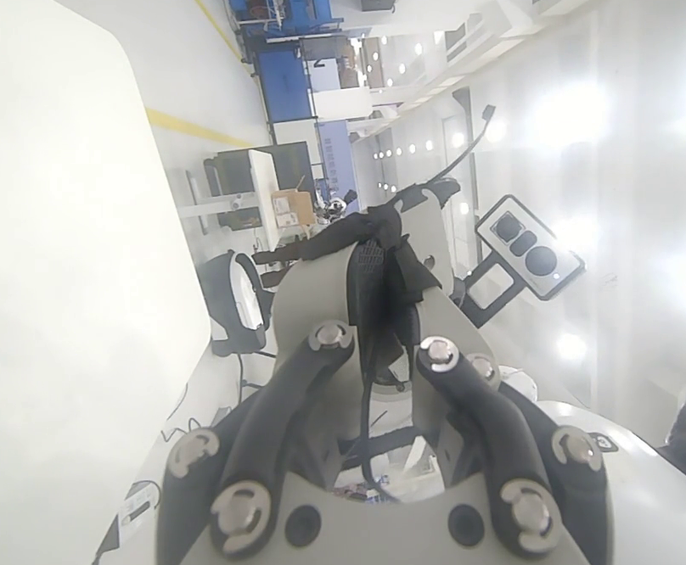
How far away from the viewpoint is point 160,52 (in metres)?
2.72

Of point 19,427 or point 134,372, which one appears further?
point 134,372

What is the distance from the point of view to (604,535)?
2.40 inches

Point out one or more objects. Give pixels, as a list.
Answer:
- zip tie (467, 151)
- thin black strand (366, 395)

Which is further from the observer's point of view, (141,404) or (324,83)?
(324,83)

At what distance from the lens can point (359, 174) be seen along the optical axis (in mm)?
6514

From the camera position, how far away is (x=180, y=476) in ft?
0.25

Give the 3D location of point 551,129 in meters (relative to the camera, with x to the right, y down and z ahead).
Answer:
(2.635, -1.930, 4.268)

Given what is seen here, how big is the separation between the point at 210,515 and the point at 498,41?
6.13m

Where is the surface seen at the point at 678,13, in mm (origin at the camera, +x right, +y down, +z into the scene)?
(2960, -2374, 2763)

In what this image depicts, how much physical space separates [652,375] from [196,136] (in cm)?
489.4

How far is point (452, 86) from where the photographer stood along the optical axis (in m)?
6.00

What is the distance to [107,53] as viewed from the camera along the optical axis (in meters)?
0.66

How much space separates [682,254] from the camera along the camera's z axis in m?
3.10

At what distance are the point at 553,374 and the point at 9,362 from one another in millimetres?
5629

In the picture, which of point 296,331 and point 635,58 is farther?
point 635,58

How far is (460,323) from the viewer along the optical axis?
0.10 m

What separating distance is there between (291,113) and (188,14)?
2.46 m
